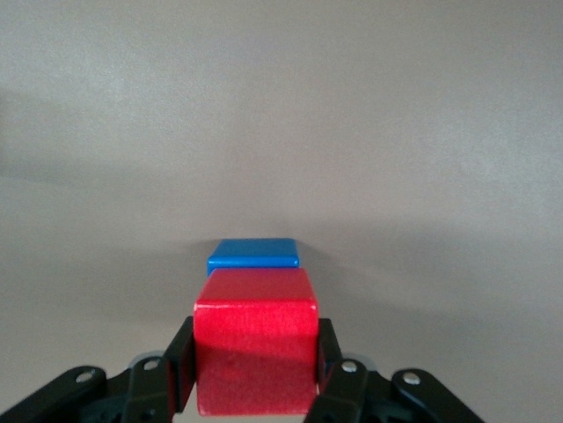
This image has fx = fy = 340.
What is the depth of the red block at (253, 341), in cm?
13.8
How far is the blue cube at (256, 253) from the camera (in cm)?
19.9
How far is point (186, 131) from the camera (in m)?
0.219
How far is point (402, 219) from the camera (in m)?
0.229
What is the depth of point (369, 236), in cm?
23.0
